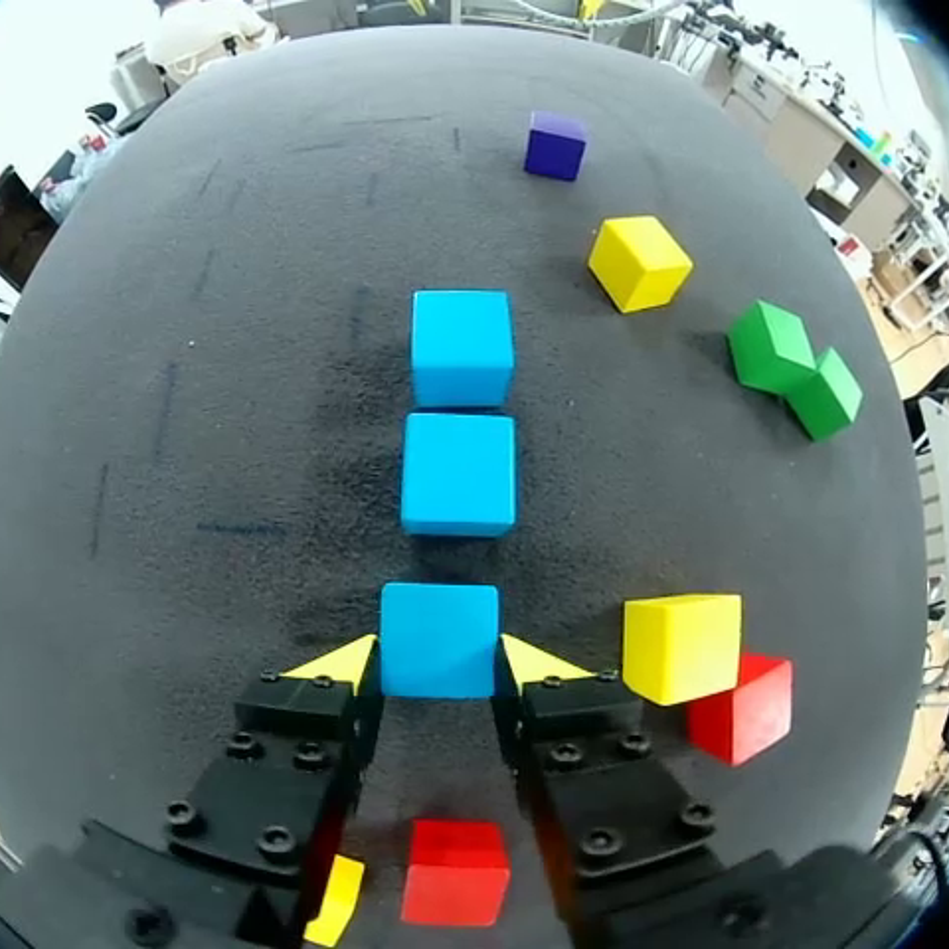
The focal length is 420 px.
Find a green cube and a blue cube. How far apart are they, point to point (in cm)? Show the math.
Green cube: at (770, 346), depth ≈ 12.6 cm
Blue cube: at (463, 335), depth ≈ 12.1 cm
Difference across the image ≈ 13.2 cm
Depth difference = 12.6 − 12.1 = 0.5 cm
Total distance = √(difference across the image² + depth difference²) = √(13.2² + 0.5²) = 13.2 cm
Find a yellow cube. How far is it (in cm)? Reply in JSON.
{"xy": [683, 641], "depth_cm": 9.9}
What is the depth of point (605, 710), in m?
0.066
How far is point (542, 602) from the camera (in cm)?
13.1
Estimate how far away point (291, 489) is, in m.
0.141
